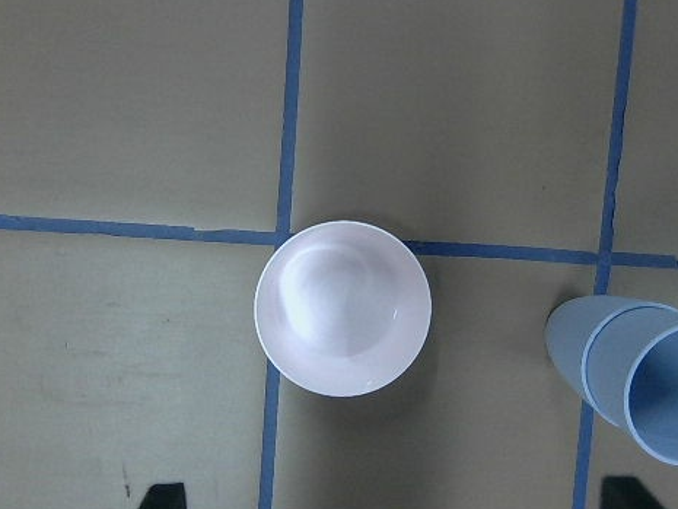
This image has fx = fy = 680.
What is the distance between the camera and the spot at pixel (653, 148)?
Answer: I'd estimate 50.1 cm.
Can you tell how far the spot at pixel (59, 444) is from the camera?
Answer: I'd say 49.9 cm.
So how far is the spot at pixel (121, 360) from the spot at pixel (279, 384)?
Answer: That's roughly 11.7 cm.
Please estimate how far the spot at pixel (59, 444) lies from the spot at pixel (653, 148).
Answer: Best guess: 49.1 cm.
What's the camera's distance to the spot at pixel (260, 334)?
Answer: Roughly 45.4 cm.
Say the depth of the spot at pixel (107, 299).
Answer: It's about 49.2 cm away.
What's the distance to the spot at pixel (279, 384) from the camera position?
Answer: Roughly 50.3 cm.
Would you say the spot at pixel (333, 374) sits under 30 cm away from the camera?
Answer: No.
